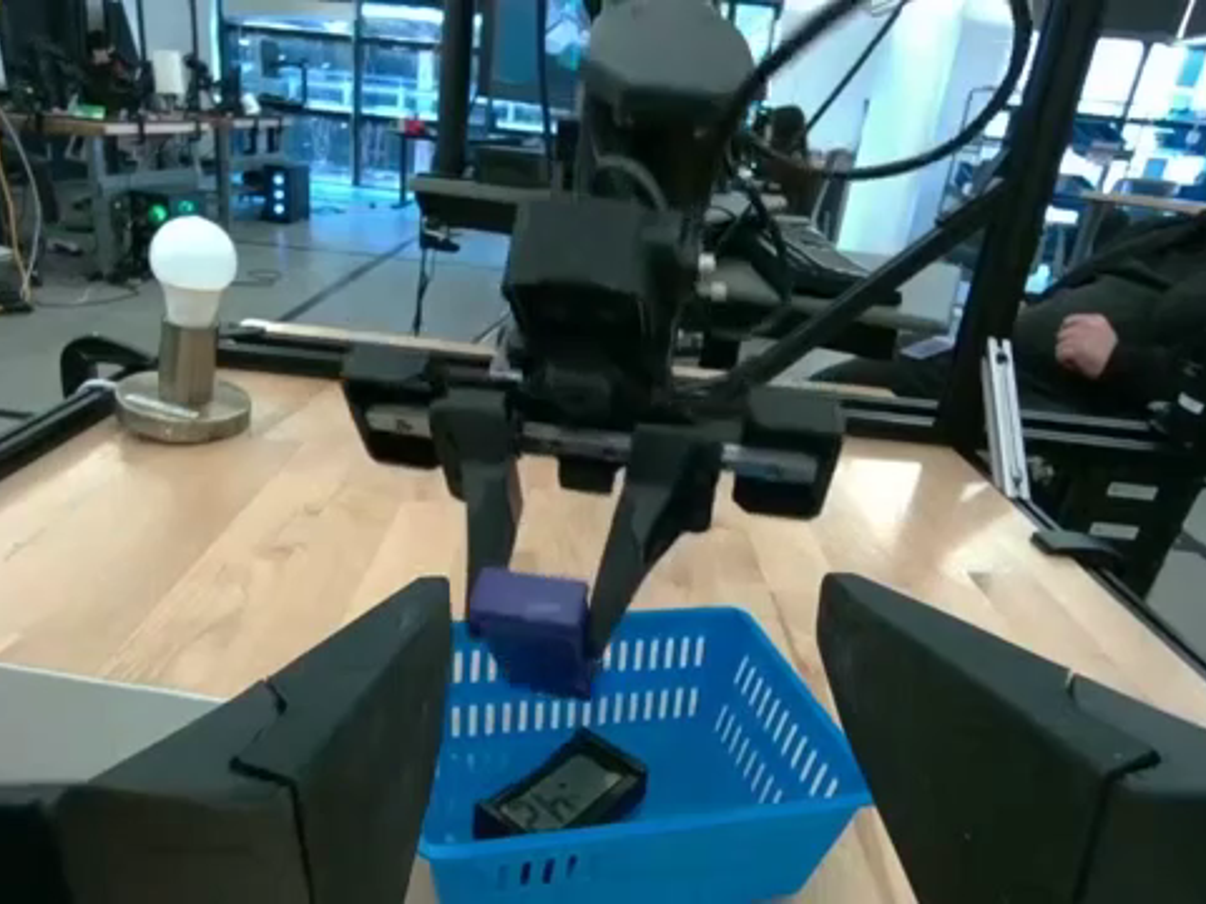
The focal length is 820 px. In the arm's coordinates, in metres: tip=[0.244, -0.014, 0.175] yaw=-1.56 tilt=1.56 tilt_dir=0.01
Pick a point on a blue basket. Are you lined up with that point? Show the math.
Blue basket: at (704, 704)
Where the gripper would land, going straight down: below the image
Gap right in the image ≈ 0.070 m
Gap up in the image ≈ 0.203 m
Image right, in the arm's axes = (cos(yaw), sin(yaw)) = (cos(-1.56), sin(-1.56)) = (0.011, -1.000)
Image up, in the arm's axes = (-sin(yaw), cos(yaw)) = (1.000, 0.011)
Move = gap right × image right + gap up × image up = 0.070 × (0.011, -1.000) + 0.203 × (1.000, 0.011) = (0.204, -0.068) m
Goal = tip + move = (0.244, -0.014) + (0.204, -0.068) = (0.448, -0.082) m
Length of the move = √(0.204² + (-0.068)²) = 0.215 m
Lined up (within 0.02 m)? 0.215 ≥ 0.02, so no
